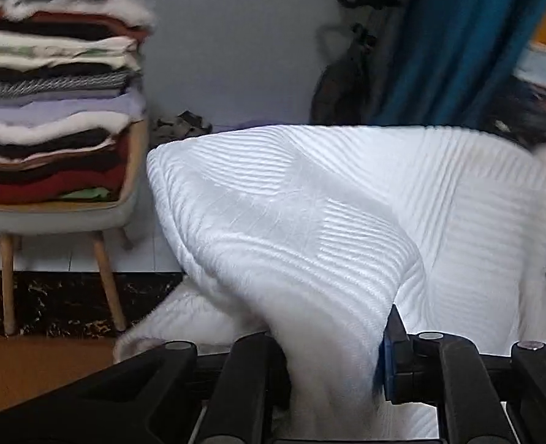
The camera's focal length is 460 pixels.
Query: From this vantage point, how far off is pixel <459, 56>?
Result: Around 0.859 meters.
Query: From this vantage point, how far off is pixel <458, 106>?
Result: Around 0.917 meters.
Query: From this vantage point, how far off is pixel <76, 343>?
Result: Around 1.190 meters.
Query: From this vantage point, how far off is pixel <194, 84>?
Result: Around 2.367 meters.
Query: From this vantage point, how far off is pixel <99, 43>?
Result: Around 0.945 meters.
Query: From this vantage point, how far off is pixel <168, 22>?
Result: Around 2.134 meters.
